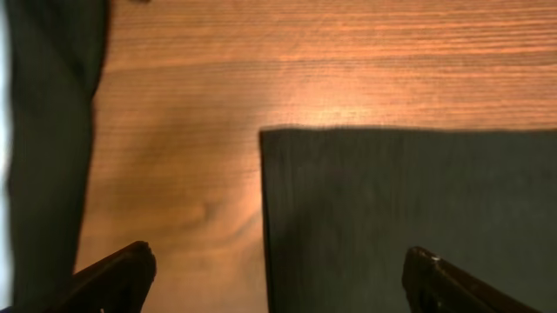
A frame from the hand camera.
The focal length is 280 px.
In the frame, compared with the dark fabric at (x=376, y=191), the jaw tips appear lower.
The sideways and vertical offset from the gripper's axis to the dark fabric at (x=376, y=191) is 6.4 centimeters right and 3.0 centimeters down.
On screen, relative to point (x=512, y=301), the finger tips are higher.
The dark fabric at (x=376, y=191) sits 11.2 centimeters from the gripper's fingertips.
